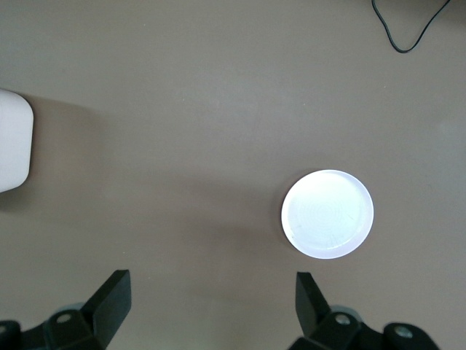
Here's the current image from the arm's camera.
* **the white plate at pixel (x=328, y=213) width (real) (mm):** 190
* **distance from camera to the white plate at pixel (x=328, y=213) (mm):** 587
